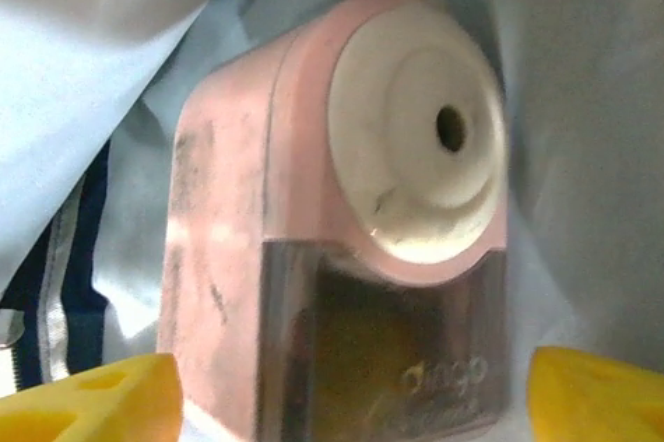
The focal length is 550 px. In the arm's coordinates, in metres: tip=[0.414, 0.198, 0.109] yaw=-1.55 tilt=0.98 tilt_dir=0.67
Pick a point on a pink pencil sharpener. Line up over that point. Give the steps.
Pink pencil sharpener: at (361, 227)
Spot straight below the gripper: (355, 377)
Offset right in the picture ≈ 0.010 m
Offset up in the picture ≈ 0.024 m
Picture right, in the arm's axes = (cos(yaw), sin(yaw)) = (cos(-1.55), sin(-1.55)) = (0.021, -1.000)
Picture up, in the arm's axes = (-sin(yaw), cos(yaw)) = (1.000, 0.021)
Move = offset right × picture right + offset up × picture up = 0.010 × (0.021, -1.000) + 0.024 × (1.000, 0.021) = (0.024, -0.009) m
New position = tip + move = (0.414, 0.198) + (0.024, -0.009) = (0.438, 0.189) m
Distance to move = √(0.024² + (-0.009)²) = 0.026 m
Lined up to begin with (within 0.02 m)? 0.026 ≥ 0.02, so no
